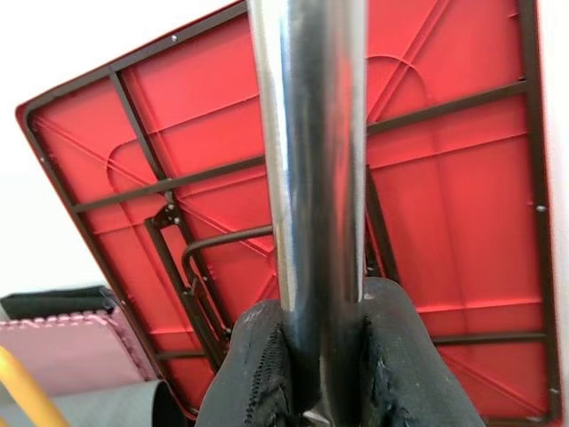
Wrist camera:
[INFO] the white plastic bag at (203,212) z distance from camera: not visible
